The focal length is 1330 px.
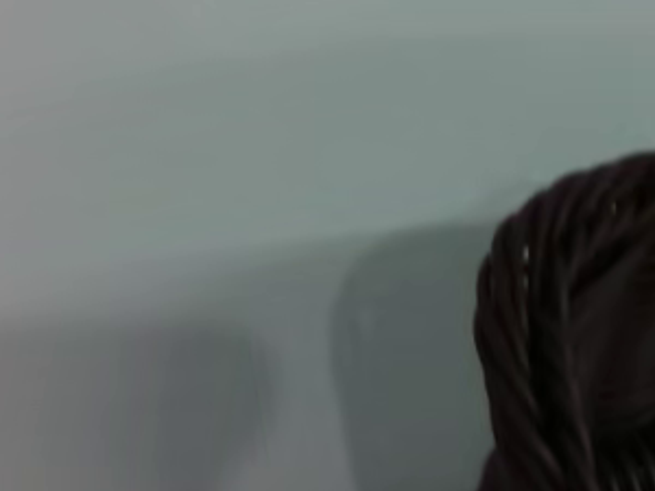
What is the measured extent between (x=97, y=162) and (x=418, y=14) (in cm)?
12.8

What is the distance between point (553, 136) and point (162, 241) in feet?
0.46

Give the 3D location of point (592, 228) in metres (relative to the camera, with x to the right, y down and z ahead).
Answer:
(0.062, -0.004, 0.308)

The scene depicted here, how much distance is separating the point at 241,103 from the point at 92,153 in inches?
2.05

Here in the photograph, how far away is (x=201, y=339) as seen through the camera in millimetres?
405

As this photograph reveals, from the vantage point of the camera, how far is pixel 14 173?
42.2 cm

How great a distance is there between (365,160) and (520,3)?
0.09m

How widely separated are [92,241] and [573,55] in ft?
0.60

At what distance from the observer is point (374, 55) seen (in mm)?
461

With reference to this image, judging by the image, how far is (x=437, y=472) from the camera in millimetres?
396

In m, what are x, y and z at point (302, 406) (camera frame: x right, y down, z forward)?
(-0.007, 0.048, 0.400)

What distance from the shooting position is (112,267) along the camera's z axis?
0.41 meters

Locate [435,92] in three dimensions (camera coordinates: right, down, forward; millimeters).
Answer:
(37, -53, 458)

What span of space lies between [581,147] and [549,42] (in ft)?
0.15

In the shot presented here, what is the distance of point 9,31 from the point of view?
444 millimetres

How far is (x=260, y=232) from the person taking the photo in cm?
42.4

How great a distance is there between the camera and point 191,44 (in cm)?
45.2

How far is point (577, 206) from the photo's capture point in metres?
0.31
